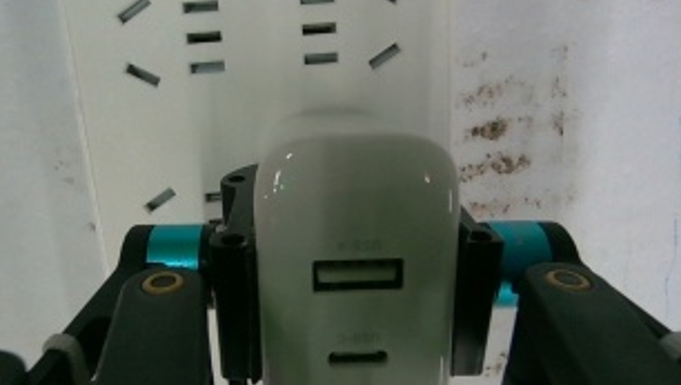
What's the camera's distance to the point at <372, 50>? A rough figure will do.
11 centimeters.
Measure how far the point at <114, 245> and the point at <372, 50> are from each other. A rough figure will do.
7 centimeters.
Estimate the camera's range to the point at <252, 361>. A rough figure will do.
8 centimeters.
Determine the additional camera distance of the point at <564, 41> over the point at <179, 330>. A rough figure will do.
8 centimeters.
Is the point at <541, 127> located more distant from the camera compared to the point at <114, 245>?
Yes.
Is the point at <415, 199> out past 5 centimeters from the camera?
Yes.
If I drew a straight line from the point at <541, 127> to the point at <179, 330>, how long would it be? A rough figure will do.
12 centimeters.
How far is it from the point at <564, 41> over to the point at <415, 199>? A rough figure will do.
10 centimeters.
